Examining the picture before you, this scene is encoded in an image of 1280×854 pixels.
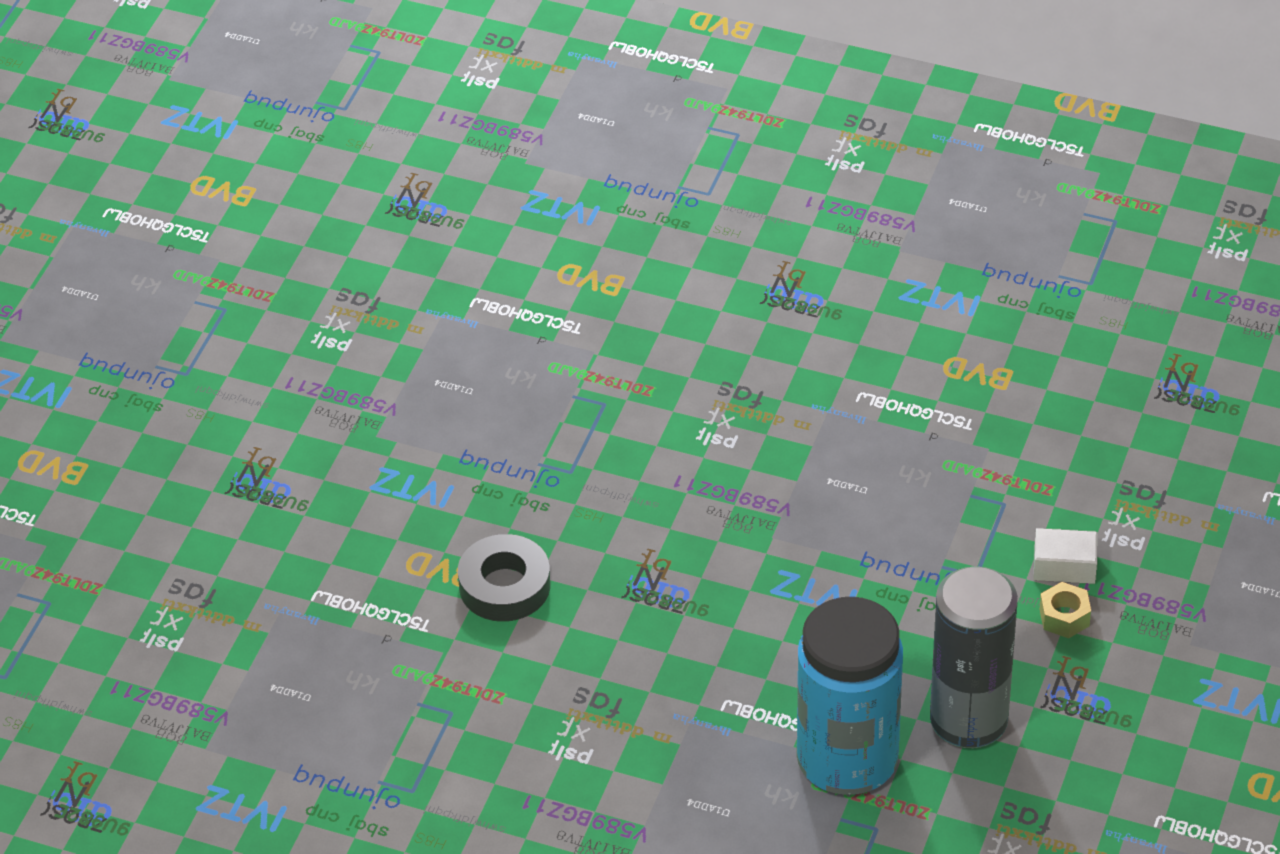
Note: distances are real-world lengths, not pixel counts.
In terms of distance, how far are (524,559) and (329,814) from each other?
0.794 feet

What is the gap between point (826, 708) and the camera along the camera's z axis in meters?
2.520

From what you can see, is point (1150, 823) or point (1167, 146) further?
point (1167, 146)

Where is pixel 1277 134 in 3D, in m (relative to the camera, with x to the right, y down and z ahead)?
(0.666, -0.305, 4.050)

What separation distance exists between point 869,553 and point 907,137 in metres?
0.429

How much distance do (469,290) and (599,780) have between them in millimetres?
474

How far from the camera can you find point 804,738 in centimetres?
256.5

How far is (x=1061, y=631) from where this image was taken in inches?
105.25

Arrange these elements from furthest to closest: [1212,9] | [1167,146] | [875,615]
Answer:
[1212,9], [1167,146], [875,615]

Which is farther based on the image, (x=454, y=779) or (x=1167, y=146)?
(x=1167, y=146)

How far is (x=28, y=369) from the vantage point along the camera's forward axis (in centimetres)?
287.0

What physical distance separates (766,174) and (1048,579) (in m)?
0.456

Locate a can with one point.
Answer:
[973, 656]

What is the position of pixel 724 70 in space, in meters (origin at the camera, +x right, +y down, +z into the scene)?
(0.067, -0.283, 3.076)

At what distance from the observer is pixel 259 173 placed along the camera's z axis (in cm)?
300.7

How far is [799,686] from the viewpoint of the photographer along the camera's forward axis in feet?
8.326

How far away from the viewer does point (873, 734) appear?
2.539 metres

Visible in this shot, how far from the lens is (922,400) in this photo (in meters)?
2.830
